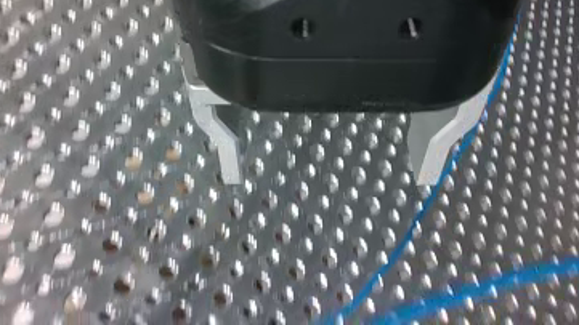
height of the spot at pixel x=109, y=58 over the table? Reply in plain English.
The spot at pixel x=109, y=58 is 0.000 m above the table.

